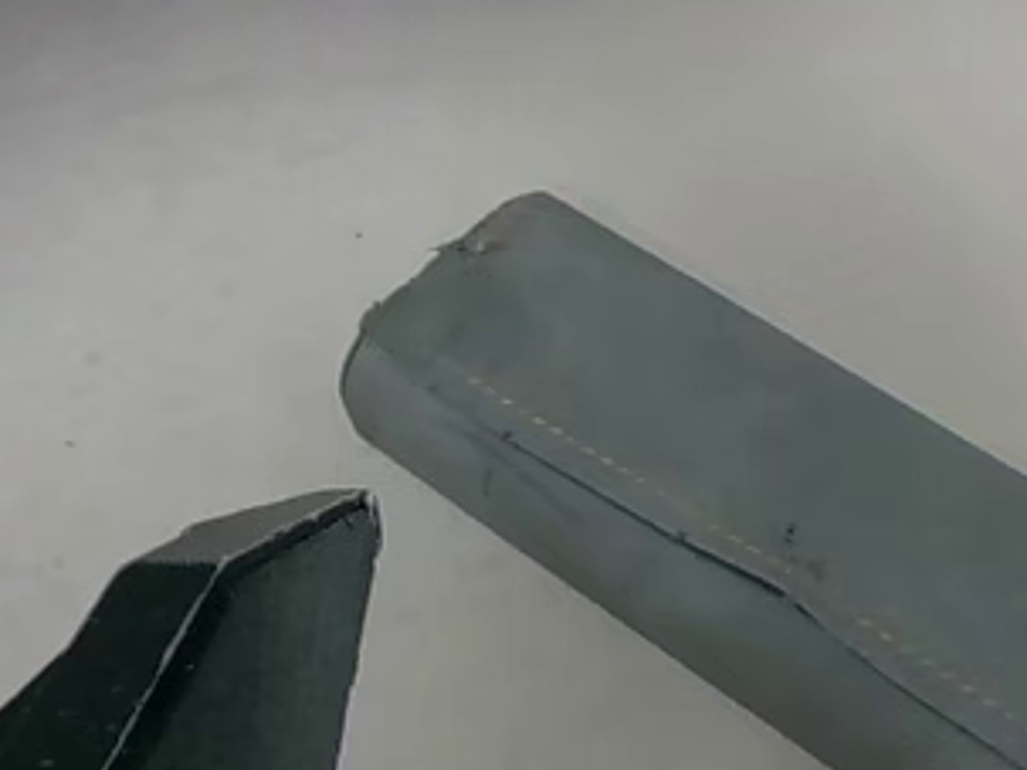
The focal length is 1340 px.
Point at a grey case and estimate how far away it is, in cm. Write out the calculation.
Position in the image: (815, 561)
Endpoints: (724, 690), (901, 405)
Size in the image = √((901 − 724)² + (690 − 405)²) = 335 px
Physical size ≈ 5.6 cm
Distance from the camera = focal length × physical size ÷ size in the image = 1340 × 5.6 ÷ 335 = 22.4 cm
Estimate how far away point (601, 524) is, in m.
0.217
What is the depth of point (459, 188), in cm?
27.6
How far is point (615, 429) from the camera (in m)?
0.227
